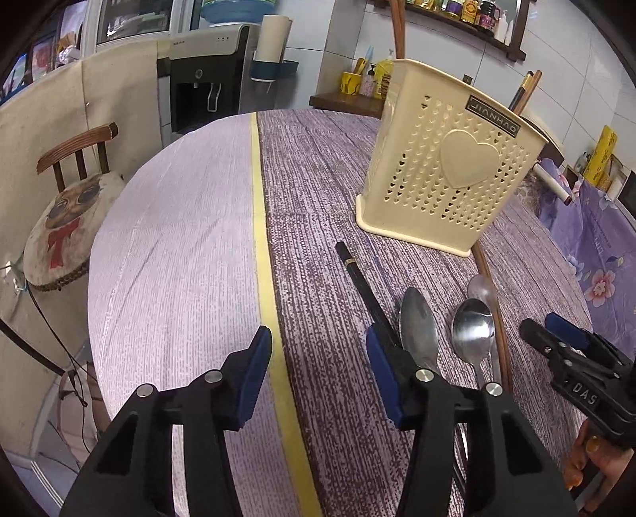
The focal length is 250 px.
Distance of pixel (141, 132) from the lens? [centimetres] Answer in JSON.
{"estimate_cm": 59.4}
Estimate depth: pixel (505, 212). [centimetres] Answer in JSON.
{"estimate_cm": 35.0}
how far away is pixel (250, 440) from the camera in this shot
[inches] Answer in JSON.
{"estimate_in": 3.9}
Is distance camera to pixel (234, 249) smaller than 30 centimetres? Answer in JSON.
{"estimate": true}
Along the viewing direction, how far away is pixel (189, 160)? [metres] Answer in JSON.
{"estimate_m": 0.259}
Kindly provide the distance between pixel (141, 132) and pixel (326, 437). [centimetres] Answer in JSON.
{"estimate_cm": 98.1}
